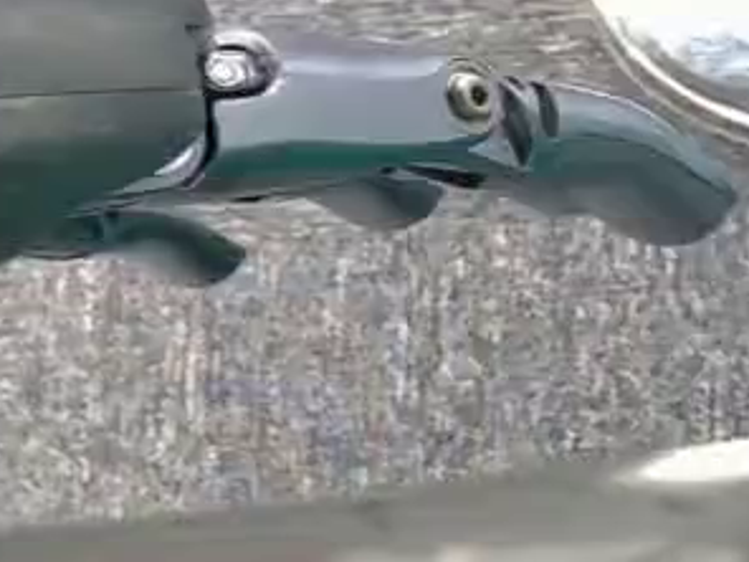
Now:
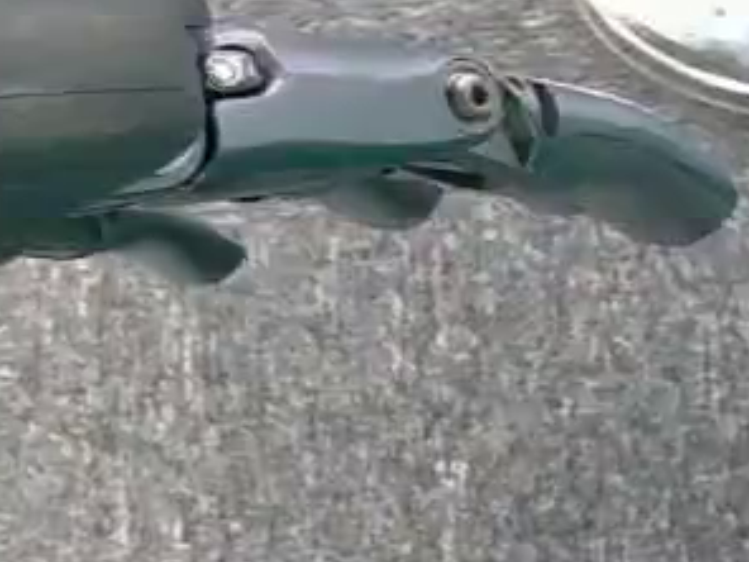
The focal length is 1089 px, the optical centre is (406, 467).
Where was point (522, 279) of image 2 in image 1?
[530, 309]
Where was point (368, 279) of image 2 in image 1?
[375, 303]
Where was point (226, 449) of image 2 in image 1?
[224, 470]
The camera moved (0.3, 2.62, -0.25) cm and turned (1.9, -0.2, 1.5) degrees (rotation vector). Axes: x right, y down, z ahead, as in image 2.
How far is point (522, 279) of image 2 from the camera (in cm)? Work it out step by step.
Same point in image 1: (530, 309)
Lens distortion: small
Corrected for the turn = (530, 309) rotated by (-1.9, 0.2, -1.5) degrees = (530, 342)
Shift in y = 342 - 279 = 63 px
Pixels from centre = 342 - 467 = -125 px
Depth = (focal length · move down - pixels from centre · move ahead) / shift = (1089 · 2.62 - (-125) · (-0.25)) / 63 = (2853.18 - 31.25) / 63 = 2821.93 / 63 = 44.8 cm
